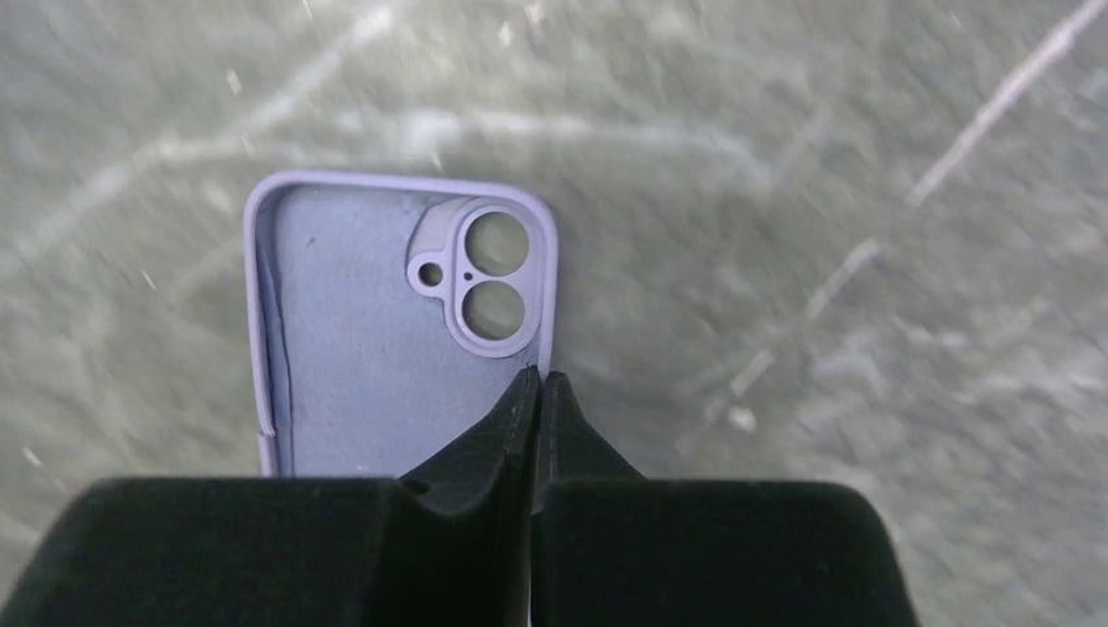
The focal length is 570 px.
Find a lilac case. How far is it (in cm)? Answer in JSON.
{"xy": [379, 372], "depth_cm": 15.9}
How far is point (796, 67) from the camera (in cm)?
14.3
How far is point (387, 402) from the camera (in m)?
0.161
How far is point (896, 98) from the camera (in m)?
0.146
